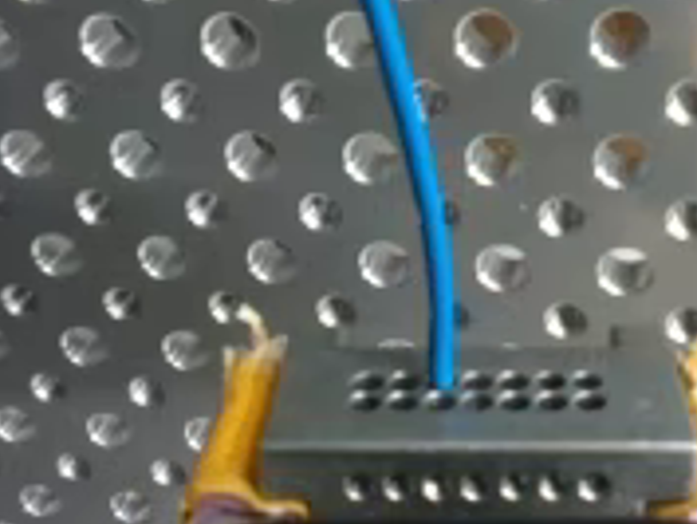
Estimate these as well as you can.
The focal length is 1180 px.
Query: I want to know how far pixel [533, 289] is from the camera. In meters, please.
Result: I'd estimate 0.195 m.
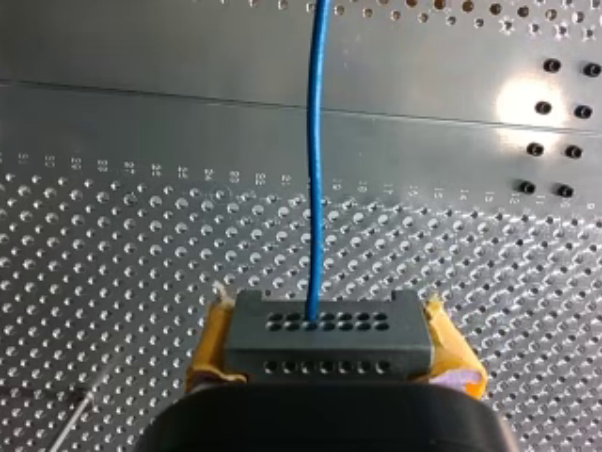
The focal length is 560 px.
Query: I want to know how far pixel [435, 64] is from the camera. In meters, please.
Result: I'd estimate 0.414 m.
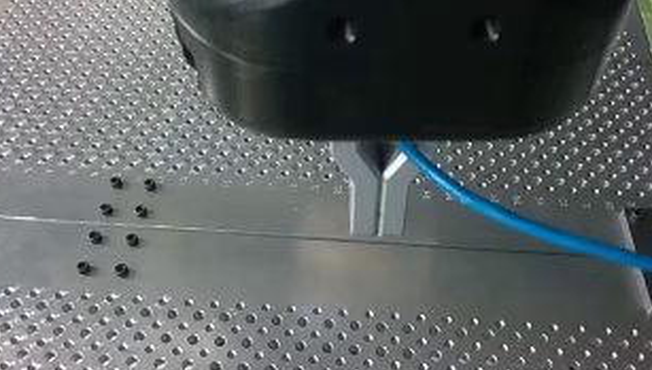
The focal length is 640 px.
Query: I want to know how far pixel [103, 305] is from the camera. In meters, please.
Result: I'd estimate 0.497 m.
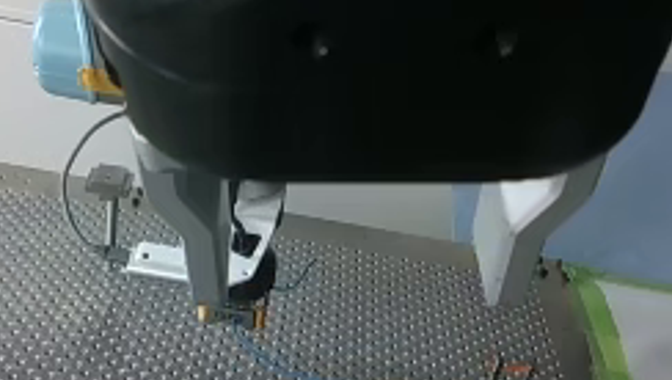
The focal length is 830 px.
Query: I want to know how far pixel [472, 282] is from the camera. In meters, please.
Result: I'd estimate 1.032 m.
